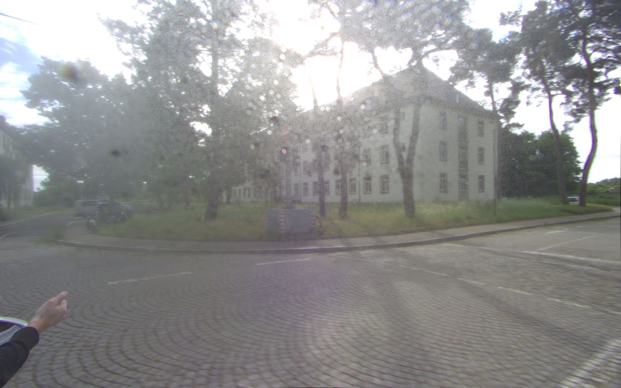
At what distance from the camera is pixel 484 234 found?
13.2m

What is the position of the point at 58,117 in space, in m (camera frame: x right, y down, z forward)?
(-18.04, -5.64, 22.72)

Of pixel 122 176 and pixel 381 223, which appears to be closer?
pixel 381 223

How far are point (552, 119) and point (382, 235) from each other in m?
34.1

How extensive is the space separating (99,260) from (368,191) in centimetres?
3557

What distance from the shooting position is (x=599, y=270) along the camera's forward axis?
21.5ft

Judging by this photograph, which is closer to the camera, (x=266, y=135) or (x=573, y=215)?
(x=266, y=135)

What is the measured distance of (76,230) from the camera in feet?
57.6

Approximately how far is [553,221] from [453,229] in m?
8.80

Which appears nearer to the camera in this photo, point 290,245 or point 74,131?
point 290,245

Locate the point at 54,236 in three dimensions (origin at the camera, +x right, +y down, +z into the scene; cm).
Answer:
(-1205, 166, 1490)

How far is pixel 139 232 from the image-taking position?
1345 cm

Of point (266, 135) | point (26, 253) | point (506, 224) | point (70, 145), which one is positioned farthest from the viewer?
point (70, 145)

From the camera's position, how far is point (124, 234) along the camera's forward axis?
13389 millimetres

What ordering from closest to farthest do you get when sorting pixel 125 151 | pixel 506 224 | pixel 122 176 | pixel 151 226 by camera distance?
1. pixel 125 151
2. pixel 151 226
3. pixel 506 224
4. pixel 122 176

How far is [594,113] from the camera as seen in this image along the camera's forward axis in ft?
88.6

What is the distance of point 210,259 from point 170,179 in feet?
150

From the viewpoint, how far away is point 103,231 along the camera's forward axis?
48.8ft

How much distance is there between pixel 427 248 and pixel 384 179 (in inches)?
1233

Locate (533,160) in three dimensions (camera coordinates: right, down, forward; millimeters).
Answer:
(53412, -9039, 76228)

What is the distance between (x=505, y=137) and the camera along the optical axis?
23.6 m

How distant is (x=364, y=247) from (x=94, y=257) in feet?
26.1

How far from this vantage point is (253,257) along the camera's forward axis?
8.77 meters
